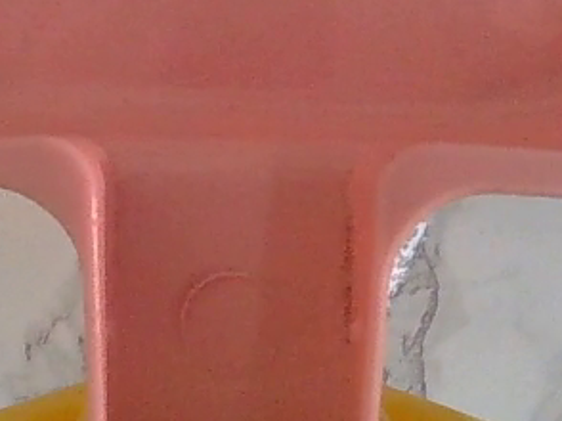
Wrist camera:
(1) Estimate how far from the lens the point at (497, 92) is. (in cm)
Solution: About 9.5 cm.
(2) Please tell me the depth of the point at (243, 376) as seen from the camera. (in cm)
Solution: It's roughly 6.6 cm from the lens.
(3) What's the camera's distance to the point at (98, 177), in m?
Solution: I'd estimate 0.060 m.
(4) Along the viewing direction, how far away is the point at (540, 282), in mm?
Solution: Its depth is about 143 mm.
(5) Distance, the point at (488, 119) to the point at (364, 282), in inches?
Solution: ~1.4 in
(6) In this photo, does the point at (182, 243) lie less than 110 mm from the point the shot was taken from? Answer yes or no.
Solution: yes
